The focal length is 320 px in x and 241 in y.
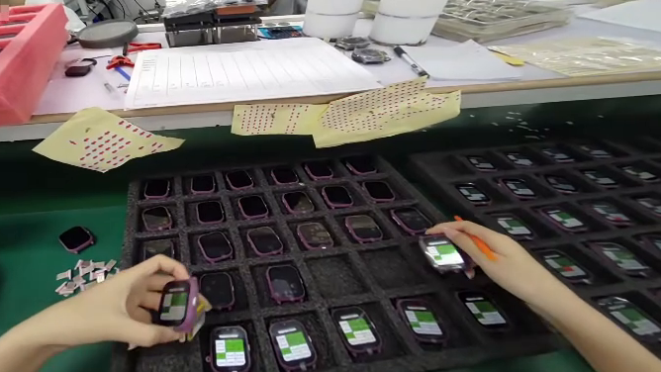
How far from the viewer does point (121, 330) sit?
9.24 inches

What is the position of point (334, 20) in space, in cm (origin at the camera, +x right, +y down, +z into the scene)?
(1.8, -35.9, 49.8)

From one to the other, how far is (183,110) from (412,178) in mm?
406

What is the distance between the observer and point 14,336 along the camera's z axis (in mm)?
207

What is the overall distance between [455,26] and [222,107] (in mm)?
441

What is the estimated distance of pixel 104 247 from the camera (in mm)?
408

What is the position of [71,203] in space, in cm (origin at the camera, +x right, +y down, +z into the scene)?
(-76.1, 9.7, 80.3)

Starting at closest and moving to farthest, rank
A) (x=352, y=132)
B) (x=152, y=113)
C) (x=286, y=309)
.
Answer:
(x=152, y=113) → (x=286, y=309) → (x=352, y=132)

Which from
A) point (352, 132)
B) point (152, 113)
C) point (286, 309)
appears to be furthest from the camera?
point (352, 132)

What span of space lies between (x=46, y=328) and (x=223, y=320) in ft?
0.599

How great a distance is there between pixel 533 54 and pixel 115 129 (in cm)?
57.5

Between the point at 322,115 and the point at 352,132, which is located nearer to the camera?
the point at 322,115

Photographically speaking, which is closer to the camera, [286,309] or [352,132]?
[286,309]

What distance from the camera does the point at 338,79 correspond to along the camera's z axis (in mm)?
391

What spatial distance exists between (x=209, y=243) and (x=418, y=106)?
0.358m

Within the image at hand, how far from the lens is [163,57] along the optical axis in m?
0.385

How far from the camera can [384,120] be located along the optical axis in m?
0.452

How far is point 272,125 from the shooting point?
1.295 feet

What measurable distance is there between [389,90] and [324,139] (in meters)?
0.115

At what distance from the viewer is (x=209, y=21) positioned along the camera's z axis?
1.400 feet

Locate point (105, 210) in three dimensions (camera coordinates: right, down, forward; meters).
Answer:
(-0.359, 0.065, 0.458)

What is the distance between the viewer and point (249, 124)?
14.91 inches
